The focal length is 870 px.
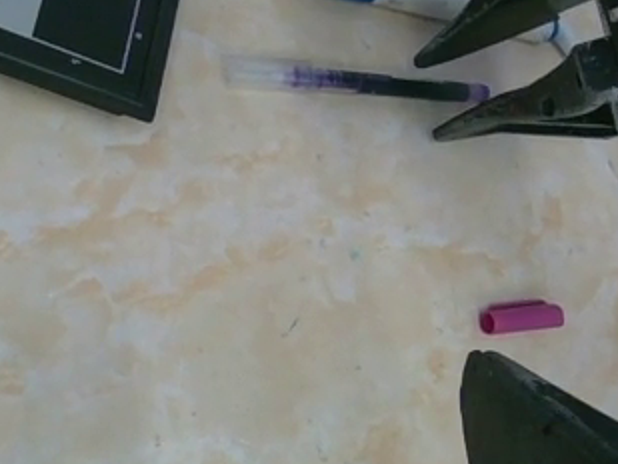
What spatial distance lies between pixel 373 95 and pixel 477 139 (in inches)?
2.39

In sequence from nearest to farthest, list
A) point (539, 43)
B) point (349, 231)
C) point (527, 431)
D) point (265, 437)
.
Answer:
1. point (527, 431)
2. point (265, 437)
3. point (349, 231)
4. point (539, 43)

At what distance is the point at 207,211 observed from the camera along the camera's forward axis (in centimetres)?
34.5

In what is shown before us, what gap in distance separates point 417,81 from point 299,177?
8.4cm

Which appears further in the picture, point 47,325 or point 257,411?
point 257,411

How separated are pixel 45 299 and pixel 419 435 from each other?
16.6 cm

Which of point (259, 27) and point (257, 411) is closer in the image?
point (257, 411)

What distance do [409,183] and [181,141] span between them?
112 mm

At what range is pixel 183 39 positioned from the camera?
36.4cm

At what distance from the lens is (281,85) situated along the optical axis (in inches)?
14.94

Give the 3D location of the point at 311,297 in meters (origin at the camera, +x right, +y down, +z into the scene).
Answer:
(0.000, 0.027, 0.359)

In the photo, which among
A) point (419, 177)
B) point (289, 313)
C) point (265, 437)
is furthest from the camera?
point (419, 177)

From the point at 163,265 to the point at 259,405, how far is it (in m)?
0.066

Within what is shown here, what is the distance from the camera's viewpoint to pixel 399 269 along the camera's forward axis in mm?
387

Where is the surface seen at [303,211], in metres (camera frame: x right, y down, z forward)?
(-0.004, -0.009, 0.369)

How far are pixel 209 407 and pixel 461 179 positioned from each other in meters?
0.173

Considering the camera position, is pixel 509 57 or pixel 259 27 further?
pixel 509 57

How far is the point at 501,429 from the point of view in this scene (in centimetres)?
13.1

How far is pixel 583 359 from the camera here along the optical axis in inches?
16.85

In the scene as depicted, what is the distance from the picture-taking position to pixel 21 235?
11.94 inches

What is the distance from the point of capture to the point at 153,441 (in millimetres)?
307

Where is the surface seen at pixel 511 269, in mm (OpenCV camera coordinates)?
(94, 18, 421)

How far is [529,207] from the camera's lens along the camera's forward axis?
1.440 feet
